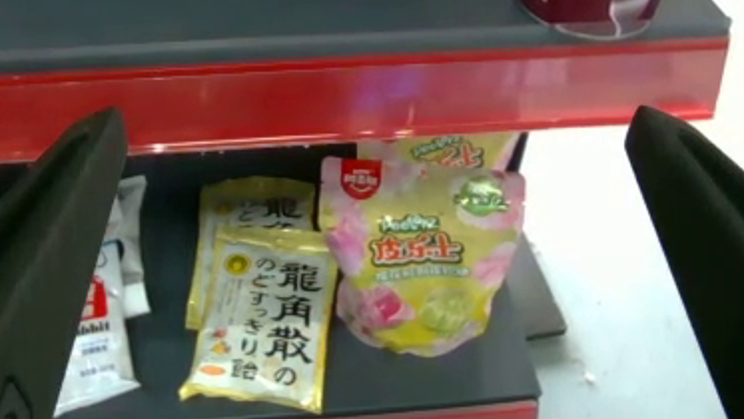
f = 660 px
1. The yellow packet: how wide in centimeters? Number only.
12.3
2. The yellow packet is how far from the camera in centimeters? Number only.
66.9
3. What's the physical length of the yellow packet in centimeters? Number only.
18.2
